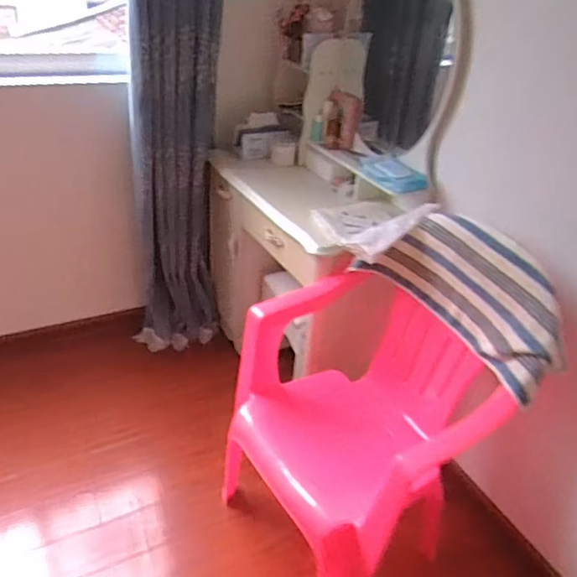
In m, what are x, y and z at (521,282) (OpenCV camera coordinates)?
(0.486, -0.013, 1.147)

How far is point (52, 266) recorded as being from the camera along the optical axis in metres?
2.028

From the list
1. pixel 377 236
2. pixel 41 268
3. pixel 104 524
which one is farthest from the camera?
pixel 41 268

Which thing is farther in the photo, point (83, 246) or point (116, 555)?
point (83, 246)

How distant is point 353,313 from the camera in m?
1.492

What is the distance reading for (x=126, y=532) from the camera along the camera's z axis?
5.010 ft

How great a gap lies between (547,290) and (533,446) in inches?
29.79

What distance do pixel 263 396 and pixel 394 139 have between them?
3.890 ft

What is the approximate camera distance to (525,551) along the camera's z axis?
67.49 inches

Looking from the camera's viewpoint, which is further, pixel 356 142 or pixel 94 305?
pixel 94 305

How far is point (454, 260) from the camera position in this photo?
4.161 ft

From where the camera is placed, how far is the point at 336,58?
65.00 inches

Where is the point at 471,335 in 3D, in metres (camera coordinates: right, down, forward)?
(0.417, 0.106, 1.249)

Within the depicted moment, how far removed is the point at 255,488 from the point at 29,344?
3.482 ft

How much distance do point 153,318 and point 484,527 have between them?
4.493 ft

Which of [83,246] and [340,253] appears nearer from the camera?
[340,253]

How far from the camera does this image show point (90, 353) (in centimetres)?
213.2

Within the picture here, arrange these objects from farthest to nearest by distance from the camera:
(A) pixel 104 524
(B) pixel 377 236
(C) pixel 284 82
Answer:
(C) pixel 284 82 > (A) pixel 104 524 > (B) pixel 377 236

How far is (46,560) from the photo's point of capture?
147.3cm

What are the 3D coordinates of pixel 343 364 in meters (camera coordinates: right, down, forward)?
(0.153, 0.212, 1.530)

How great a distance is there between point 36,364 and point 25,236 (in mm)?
482

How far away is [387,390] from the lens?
1.448 m

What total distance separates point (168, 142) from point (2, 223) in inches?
27.63
